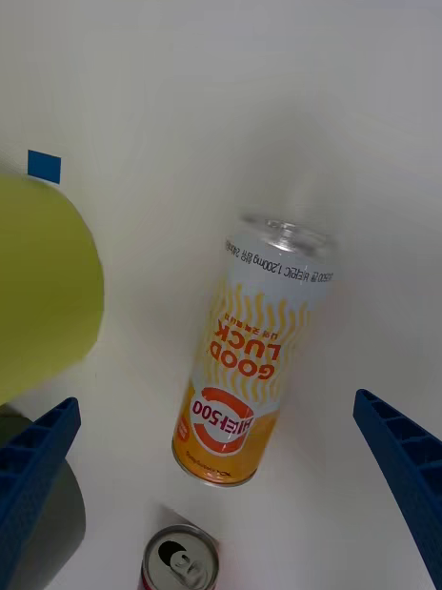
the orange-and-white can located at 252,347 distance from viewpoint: 0.160m
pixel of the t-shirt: not in frame
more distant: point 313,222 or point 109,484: point 109,484
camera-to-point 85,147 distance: 0.252m
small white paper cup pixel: no small white paper cup in view
